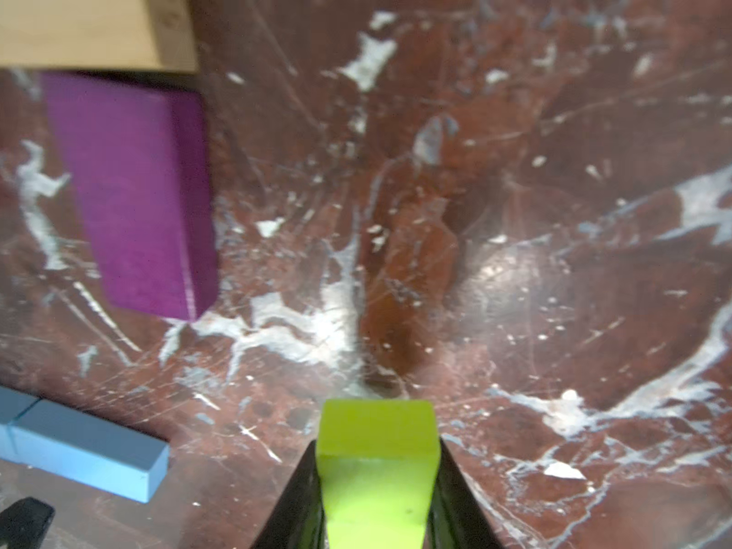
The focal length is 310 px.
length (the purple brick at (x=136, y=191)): 6.0 cm
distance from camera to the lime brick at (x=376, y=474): 7.4 cm
